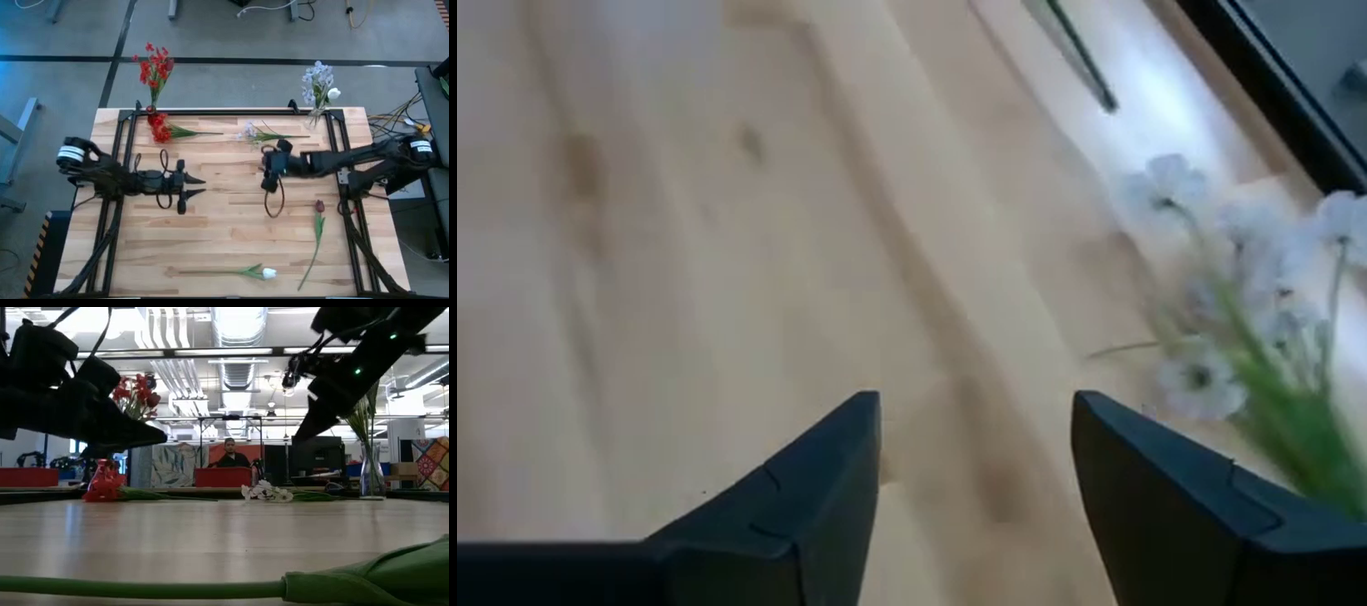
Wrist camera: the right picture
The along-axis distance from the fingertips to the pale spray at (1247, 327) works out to 13.4 centimeters.
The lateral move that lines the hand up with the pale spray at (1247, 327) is 12.0 centimeters to the right.
